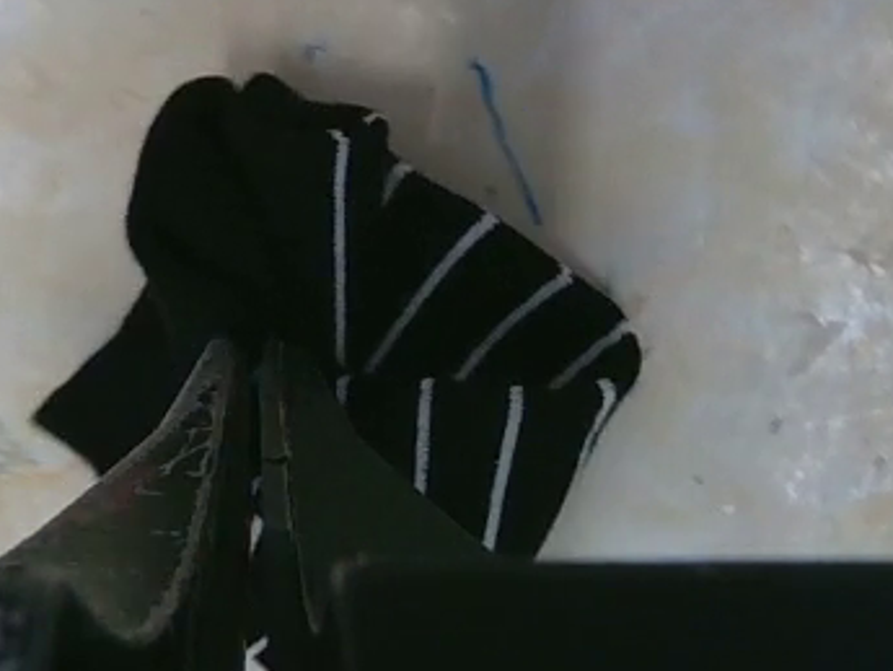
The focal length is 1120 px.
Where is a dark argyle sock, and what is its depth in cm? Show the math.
Position in the image: (306, 244)
Opposite edges: (132, 250), (597, 434)
Size in pixels = sqrt((597 - 132)**2 + (434 - 250)**2) = 500 px
Physical size ~ 7.1 cm
Distance from the camera = focal length * physical size / size in pixels = 1120 * 7.1 / 500 = 15.9 cm
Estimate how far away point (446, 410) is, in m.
0.159
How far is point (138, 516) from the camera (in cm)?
8.6
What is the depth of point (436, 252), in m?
0.154
